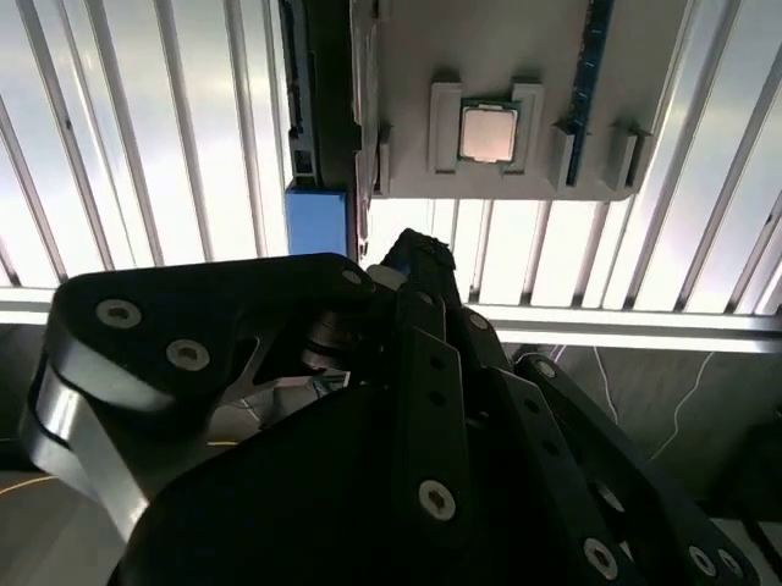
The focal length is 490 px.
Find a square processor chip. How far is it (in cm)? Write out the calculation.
Location: (486, 141)
Endpoints: (486, 161), (490, 104)
Apparent size = √((490 − 486)² + (161 − 104)²) = 57 px
Real size ≈ 3.3 cm
Depth = focal length × real size ÷ apparent size = 490 × 3.3 ÷ 57 = 28.4 cm
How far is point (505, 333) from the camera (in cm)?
39.0
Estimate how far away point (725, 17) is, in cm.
27.1
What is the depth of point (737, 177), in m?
0.32
